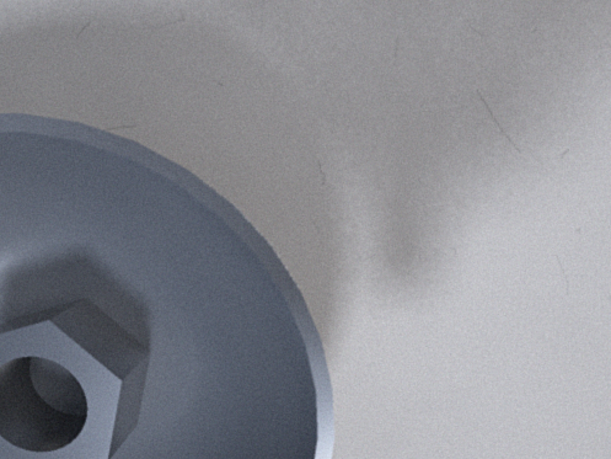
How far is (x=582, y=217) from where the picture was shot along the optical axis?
135mm

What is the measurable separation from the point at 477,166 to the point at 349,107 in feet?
0.102

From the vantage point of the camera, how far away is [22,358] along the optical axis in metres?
0.145

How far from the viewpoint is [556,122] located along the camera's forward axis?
0.132m

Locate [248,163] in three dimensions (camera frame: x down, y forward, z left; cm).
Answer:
(-1.5, 14.1, 1.2)

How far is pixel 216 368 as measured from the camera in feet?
0.478

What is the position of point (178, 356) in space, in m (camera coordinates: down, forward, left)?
(0.029, 0.146, 0.029)

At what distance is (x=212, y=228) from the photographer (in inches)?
5.04

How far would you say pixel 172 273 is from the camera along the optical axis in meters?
0.143

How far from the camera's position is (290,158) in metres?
0.140

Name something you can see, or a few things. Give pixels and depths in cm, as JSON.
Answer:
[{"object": "bowl", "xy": [146, 263], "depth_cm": 14.3}, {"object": "nut", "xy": [23, 417], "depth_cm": 14.3}]

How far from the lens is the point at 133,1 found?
0.139 m
